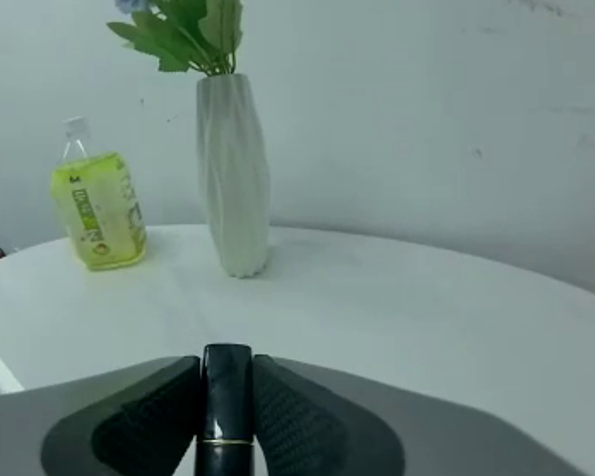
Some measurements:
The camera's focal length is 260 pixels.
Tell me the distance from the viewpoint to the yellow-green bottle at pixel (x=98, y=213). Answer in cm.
Around 25.7 cm.
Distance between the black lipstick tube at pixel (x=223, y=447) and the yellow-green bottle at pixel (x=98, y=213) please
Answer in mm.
About 299 mm apart.
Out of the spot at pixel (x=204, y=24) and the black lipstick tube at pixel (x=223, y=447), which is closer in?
The black lipstick tube at pixel (x=223, y=447).
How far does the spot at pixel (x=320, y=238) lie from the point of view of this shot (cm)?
That's 37.5 cm.
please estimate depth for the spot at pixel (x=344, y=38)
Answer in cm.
27.8 cm from the camera.
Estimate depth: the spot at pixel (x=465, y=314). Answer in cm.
The spot at pixel (x=465, y=314) sits about 25.1 cm away.
